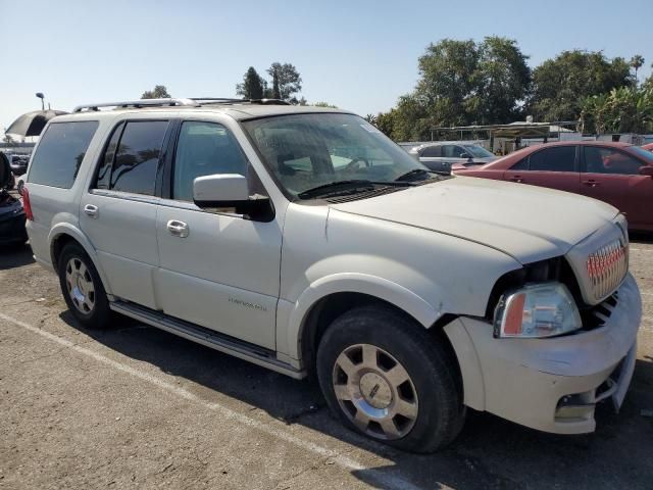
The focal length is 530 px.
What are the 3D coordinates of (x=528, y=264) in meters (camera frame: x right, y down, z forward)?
(0.88, 0.09, 2.34)

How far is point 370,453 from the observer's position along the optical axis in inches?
111

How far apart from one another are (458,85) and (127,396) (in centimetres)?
6751

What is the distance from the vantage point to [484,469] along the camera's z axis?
2.66 meters

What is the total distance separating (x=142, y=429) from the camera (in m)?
3.18

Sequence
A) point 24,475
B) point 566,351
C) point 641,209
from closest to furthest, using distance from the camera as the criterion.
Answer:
point 566,351 < point 24,475 < point 641,209

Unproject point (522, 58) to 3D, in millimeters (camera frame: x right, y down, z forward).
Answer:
(24607, -23329, 66875)

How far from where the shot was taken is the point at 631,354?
280 centimetres

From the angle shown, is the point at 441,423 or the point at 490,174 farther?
the point at 490,174

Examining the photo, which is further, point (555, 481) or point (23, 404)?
point (23, 404)

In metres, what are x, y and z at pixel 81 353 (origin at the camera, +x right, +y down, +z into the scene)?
(-2.00, 0.88, 4.34)

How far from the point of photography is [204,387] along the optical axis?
12.0 feet

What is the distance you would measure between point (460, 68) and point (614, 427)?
2680 inches

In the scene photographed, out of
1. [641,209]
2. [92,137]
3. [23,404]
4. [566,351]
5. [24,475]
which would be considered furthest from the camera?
[641,209]

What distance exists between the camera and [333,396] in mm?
2982

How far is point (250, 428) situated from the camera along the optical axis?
3.15 m

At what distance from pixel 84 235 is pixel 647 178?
7.22m

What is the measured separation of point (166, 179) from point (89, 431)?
170 cm

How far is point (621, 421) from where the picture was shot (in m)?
3.03

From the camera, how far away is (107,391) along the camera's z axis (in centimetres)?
367

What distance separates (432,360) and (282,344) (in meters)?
0.96

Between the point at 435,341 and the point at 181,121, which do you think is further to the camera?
the point at 181,121

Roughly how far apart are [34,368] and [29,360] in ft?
0.61
